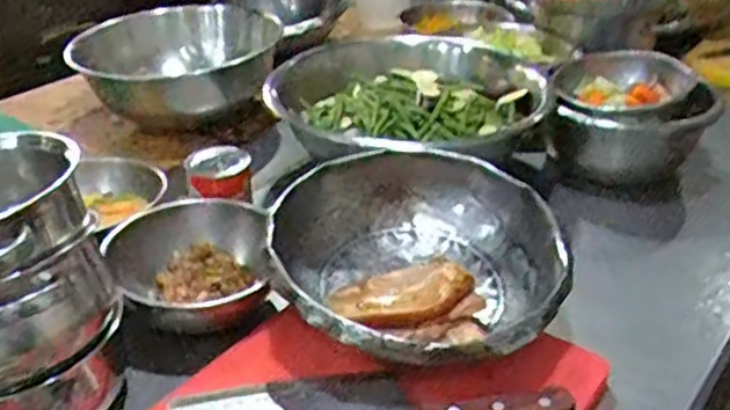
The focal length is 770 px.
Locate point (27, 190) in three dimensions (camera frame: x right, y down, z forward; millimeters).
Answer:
(-291, -12, 660)

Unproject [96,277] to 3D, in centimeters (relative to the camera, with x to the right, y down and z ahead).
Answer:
(-22.5, 6.1, 64.3)

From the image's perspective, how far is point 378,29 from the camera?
5.225 feet

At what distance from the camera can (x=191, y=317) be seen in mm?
729

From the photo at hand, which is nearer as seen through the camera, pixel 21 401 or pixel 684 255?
pixel 21 401

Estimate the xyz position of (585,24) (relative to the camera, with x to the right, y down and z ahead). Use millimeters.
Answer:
(391, -319, 1356)

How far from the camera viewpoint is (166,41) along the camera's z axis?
1.292m

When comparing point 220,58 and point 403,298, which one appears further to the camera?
point 220,58

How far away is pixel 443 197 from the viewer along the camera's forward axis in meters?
0.835

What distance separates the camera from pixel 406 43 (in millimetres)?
1077

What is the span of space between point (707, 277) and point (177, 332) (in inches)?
26.99

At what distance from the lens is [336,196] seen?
81.4 centimetres

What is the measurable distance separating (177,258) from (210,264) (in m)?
0.043

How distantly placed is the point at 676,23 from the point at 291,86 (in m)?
0.557

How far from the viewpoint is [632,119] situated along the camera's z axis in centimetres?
104.8

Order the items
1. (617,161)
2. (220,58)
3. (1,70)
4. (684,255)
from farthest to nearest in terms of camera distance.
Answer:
(1,70) > (220,58) > (617,161) > (684,255)

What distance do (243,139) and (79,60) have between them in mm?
272

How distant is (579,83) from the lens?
3.633ft

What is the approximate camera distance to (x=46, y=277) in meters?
0.579

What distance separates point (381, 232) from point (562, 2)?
775 mm

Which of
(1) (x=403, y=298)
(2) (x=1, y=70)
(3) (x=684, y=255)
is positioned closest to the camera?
(1) (x=403, y=298)

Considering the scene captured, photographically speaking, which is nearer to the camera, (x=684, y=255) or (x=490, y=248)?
(x=490, y=248)

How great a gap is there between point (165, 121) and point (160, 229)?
0.360 metres
